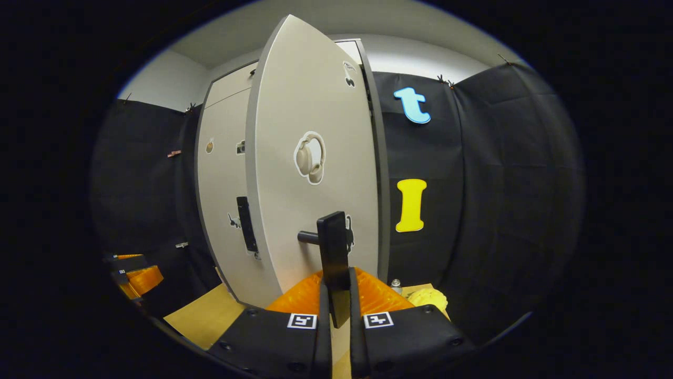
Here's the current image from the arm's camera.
camera-to-spot at (440, 272) distance:
78.9cm
camera-to-spot at (457, 113) distance:
73.3cm
camera-to-spot at (397, 301) distance:
7.5cm
camera-to-spot at (420, 137) distance:
75.0cm
camera-to-spot at (303, 293) distance:
9.1cm
camera-to-spot at (476, 209) distance:
65.6cm
